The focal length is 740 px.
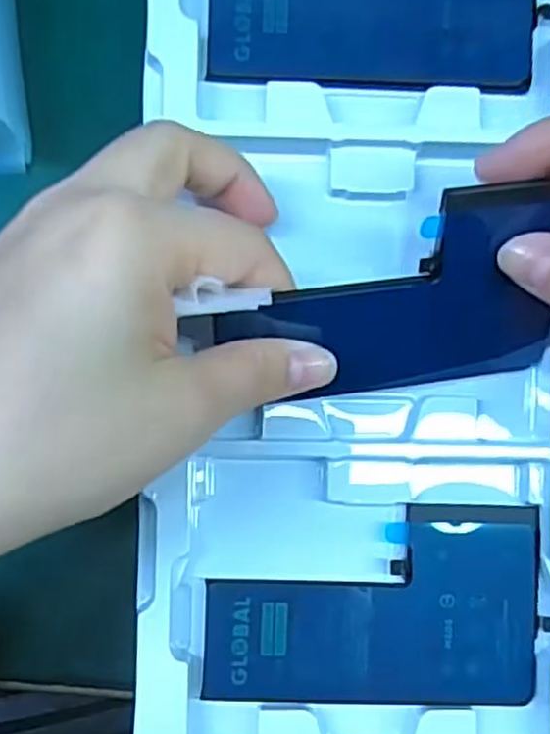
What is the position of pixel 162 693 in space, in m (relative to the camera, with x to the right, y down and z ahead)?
(-0.035, 0.102, 0.221)

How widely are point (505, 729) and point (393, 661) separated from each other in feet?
0.15

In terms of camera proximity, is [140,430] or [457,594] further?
[457,594]

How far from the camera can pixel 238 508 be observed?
24.3 centimetres

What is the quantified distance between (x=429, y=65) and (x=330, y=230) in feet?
0.21

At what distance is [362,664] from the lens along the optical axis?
233 mm

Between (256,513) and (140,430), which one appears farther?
(256,513)

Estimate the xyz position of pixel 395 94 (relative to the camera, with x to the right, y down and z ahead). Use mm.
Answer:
(40, -90, 260)

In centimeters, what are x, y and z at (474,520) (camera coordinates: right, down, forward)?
(6.6, 5.1, 24.4)

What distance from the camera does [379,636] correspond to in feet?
0.77

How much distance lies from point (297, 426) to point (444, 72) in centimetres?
12.8

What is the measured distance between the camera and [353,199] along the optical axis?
25.7cm

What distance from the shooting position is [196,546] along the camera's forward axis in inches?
9.38

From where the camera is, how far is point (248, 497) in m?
0.24

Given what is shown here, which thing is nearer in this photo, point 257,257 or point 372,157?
point 257,257

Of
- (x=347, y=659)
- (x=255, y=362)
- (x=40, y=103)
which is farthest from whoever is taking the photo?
(x=40, y=103)

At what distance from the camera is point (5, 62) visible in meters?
0.28

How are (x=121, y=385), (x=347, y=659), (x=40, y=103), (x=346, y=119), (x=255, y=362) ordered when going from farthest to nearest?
(x=40, y=103)
(x=346, y=119)
(x=347, y=659)
(x=255, y=362)
(x=121, y=385)

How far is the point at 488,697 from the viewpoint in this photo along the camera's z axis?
0.775 ft

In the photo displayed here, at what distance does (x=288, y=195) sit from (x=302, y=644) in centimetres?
14.9

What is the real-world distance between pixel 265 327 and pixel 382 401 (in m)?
0.06

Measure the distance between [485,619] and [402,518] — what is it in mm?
43

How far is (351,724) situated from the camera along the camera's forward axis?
23.8cm
